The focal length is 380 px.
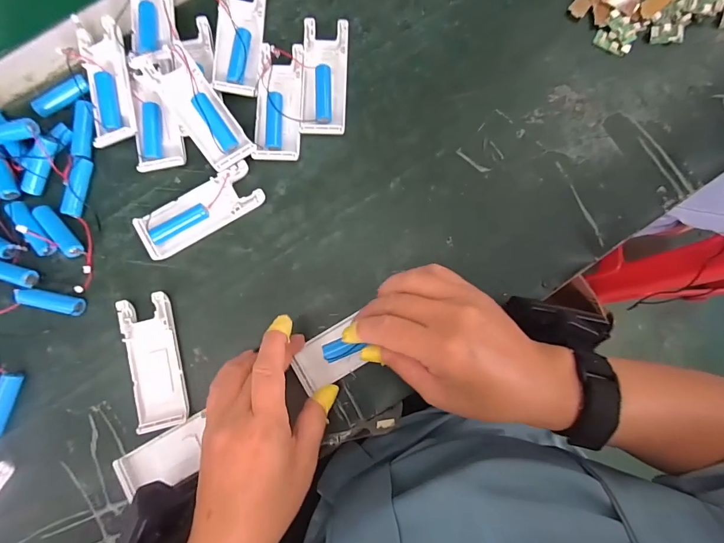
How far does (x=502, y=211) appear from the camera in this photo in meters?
0.335

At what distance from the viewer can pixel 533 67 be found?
35.1cm

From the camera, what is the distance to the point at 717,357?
1.131 metres

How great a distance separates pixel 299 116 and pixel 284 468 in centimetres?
28.0

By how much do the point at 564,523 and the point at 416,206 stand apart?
0.245m

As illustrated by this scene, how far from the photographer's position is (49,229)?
31.6 cm

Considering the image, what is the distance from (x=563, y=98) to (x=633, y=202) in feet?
0.363

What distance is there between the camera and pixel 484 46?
1.156ft

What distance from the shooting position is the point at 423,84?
0.348 meters

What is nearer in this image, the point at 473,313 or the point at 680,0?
the point at 473,313

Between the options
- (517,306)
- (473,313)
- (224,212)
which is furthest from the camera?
(224,212)

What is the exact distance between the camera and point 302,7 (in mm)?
355

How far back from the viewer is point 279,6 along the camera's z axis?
354 millimetres

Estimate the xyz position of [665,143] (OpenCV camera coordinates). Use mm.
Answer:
(266, -113, 336)

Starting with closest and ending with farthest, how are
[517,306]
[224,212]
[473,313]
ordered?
1. [473,313]
2. [517,306]
3. [224,212]

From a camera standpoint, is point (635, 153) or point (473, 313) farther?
point (635, 153)

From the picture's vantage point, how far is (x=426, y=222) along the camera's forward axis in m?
0.334

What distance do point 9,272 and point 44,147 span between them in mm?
108

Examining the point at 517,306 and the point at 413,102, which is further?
the point at 413,102

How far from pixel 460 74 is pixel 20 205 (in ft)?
1.297

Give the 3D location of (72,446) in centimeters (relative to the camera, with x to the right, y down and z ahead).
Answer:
(-23.4, 14.2, 31.0)

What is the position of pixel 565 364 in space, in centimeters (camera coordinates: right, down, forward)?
(13.2, 6.0, 24.9)

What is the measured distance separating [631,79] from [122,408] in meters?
0.529
